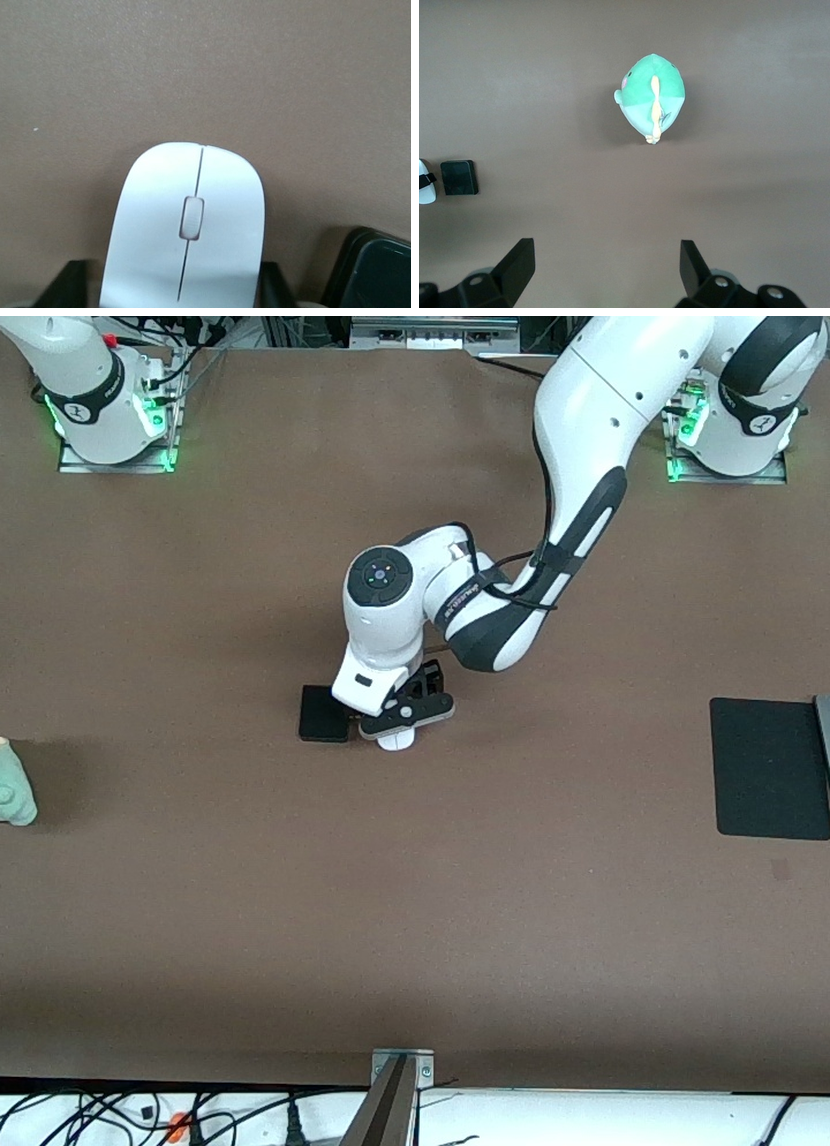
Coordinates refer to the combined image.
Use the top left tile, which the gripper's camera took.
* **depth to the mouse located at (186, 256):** 0.138 m
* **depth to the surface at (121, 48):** 0.146 m
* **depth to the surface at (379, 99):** 0.153 m
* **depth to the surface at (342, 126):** 0.154 m
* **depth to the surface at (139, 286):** 0.137 m
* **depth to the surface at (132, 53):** 0.147 m
